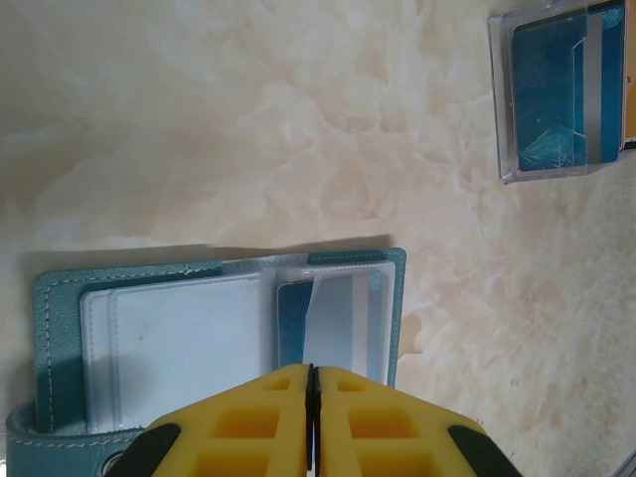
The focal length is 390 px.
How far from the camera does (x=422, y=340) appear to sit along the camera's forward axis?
23.6 centimetres

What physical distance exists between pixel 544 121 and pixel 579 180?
0.463ft

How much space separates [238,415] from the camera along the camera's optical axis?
7.0cm

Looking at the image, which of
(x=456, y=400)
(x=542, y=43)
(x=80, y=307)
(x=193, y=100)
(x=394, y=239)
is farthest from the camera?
(x=456, y=400)

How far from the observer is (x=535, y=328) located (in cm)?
32.9

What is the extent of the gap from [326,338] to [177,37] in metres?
0.129

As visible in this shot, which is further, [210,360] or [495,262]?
[495,262]

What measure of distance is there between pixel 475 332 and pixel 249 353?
7.25 inches

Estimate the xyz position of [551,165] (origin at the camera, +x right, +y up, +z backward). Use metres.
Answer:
(0.157, 0.050, -0.254)

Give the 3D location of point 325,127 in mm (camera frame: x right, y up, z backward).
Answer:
(6, 51, -173)

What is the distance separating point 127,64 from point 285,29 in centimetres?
6.5

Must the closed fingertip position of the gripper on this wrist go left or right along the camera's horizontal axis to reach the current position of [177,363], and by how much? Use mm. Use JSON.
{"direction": "left", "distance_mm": 47}

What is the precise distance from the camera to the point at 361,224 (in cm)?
19.4

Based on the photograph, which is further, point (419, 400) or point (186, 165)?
point (186, 165)

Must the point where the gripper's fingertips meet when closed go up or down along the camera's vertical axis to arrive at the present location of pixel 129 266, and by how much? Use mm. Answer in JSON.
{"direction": "up", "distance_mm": 26}

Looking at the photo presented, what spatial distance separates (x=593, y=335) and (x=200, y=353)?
1.483 feet

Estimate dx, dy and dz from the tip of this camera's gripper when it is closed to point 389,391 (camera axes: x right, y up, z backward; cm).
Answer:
(1.4, 0.5, 1.7)

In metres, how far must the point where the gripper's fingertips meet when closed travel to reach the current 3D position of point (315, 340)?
0.074

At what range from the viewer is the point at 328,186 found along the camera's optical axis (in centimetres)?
17.9

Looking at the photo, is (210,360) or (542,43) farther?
(542,43)

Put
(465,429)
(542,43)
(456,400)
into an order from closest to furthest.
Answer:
1. (465,429)
2. (542,43)
3. (456,400)

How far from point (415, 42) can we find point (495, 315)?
7.71 inches

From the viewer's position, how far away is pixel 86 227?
0.402ft

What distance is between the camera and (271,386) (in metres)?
0.079

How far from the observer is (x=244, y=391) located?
0.075 m

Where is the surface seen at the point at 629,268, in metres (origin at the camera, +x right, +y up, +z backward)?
(0.388, -0.033, -0.471)

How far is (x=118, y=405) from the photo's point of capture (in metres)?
0.126
